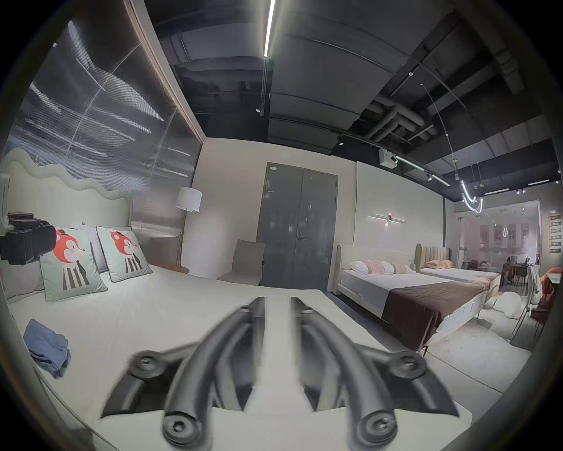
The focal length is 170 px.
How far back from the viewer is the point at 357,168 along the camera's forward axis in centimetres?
327.9

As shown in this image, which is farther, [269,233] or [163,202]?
[269,233]

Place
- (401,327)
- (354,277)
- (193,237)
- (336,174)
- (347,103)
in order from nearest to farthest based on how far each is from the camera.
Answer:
1. (401,327)
2. (347,103)
3. (354,277)
4. (193,237)
5. (336,174)

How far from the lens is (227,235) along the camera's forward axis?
2852 mm

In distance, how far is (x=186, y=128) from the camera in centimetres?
218.1

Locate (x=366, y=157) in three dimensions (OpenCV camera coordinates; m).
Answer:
(2.000, -1.613, 3.365)

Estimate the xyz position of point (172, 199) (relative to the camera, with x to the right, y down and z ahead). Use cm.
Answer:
(-171.3, -42.1, 225.3)

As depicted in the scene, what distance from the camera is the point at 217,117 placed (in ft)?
9.988

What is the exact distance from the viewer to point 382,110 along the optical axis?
2351mm

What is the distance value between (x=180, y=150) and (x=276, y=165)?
1771 millimetres

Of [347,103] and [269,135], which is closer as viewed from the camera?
[347,103]

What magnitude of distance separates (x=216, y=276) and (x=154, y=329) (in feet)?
8.027

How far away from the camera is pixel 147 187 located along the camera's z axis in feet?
5.139

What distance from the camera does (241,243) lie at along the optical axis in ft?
6.951

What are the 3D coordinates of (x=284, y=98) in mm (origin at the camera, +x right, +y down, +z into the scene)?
(47, -1767, 1875)

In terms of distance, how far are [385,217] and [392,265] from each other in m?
1.133

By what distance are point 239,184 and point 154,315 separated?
8.877 feet

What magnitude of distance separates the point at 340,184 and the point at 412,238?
7.751ft

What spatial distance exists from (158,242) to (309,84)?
289.6cm

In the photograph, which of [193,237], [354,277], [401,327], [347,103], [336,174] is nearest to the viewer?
[401,327]

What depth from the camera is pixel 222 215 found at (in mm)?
2873

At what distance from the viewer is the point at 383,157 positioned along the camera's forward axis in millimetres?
3276
